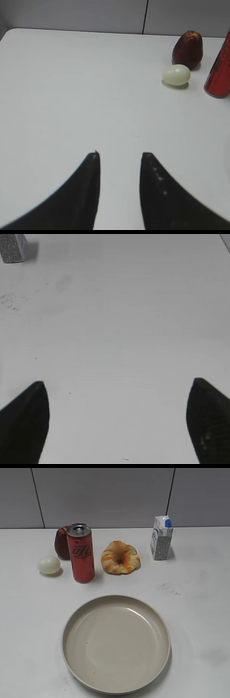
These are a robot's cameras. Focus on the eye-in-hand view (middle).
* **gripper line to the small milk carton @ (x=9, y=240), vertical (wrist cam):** up: 4.3 centimetres
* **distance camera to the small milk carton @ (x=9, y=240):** 46.8 centimetres
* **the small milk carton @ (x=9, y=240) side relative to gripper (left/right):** left
